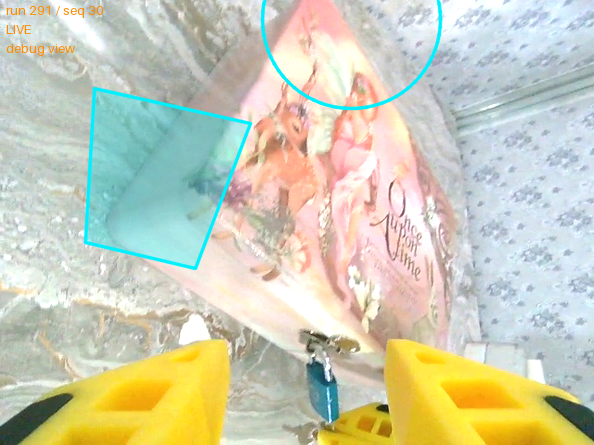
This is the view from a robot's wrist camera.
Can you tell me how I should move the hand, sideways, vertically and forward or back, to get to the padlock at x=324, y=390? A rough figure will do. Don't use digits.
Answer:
Right by one centimetre, then down by ten centimetres, then forward by seven centimetres
